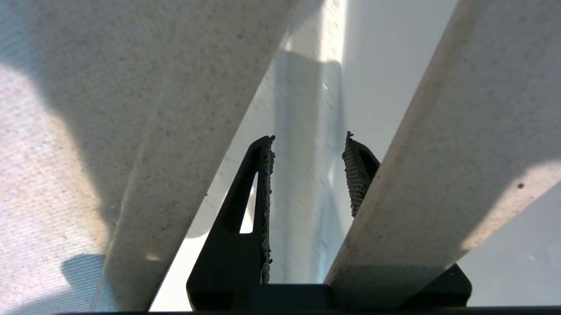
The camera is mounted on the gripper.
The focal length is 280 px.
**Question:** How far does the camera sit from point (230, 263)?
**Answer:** 74 millimeters

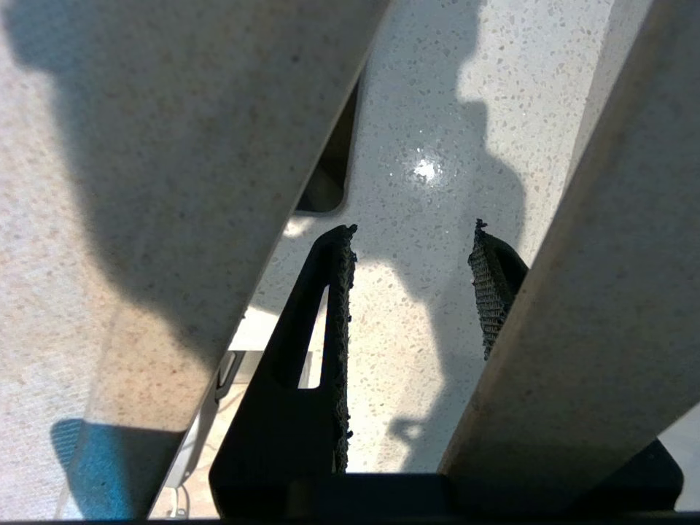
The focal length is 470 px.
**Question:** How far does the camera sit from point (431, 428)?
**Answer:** 390 millimeters

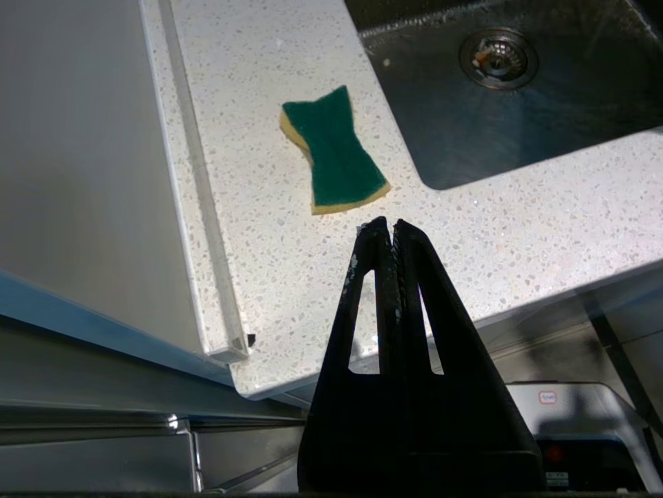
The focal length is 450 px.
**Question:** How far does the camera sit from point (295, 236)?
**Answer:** 332 millimeters

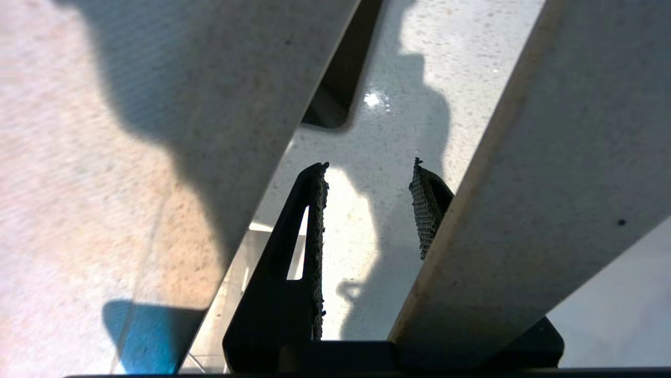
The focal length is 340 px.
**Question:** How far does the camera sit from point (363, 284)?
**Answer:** 366 millimeters

